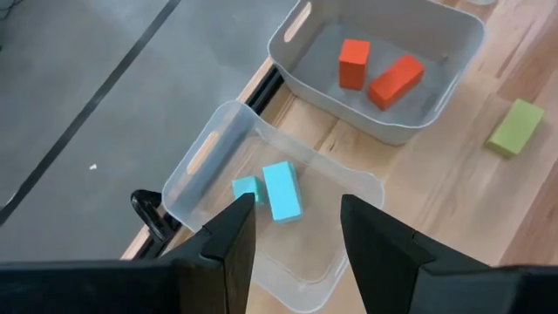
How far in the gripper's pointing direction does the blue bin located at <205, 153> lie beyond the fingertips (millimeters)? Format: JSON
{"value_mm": 209}
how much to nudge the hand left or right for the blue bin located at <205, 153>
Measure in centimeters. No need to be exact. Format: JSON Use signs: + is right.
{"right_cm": -10}
